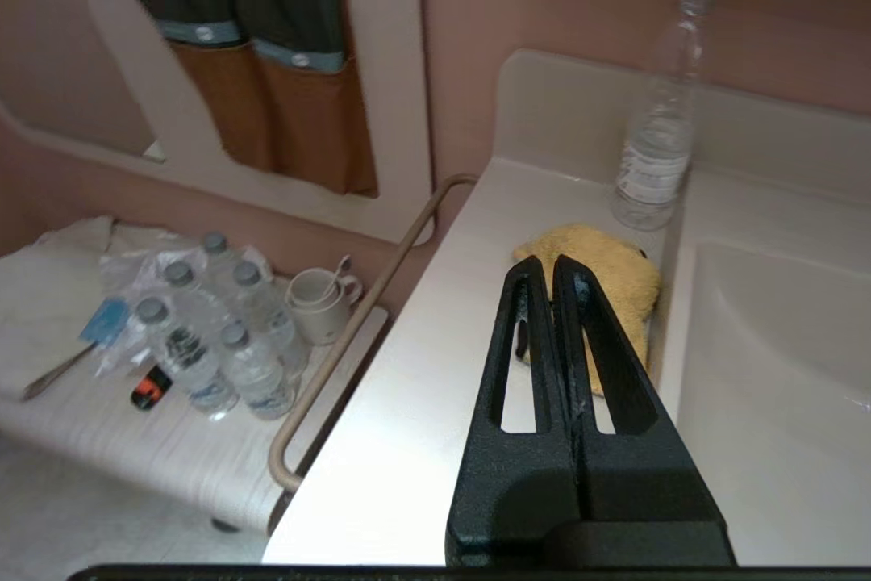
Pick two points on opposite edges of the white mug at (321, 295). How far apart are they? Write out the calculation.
Physical span ≈ 11.9 cm
Edges: (302, 335), (333, 273)
Span in the image = √((333 - 302)² + (335 - 273)²) = 69 px
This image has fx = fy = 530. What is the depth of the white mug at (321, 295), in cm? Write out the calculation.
Depth = focal length × physical span / span in the image = 530 × 11.9 / 69 = 91.4 cm
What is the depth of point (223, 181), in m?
0.862
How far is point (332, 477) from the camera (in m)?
0.365
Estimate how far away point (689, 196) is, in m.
0.534
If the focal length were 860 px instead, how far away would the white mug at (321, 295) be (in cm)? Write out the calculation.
Depth = focal length × physical span / span in the image = 860 × 11.9 / 69 = 148.3 cm
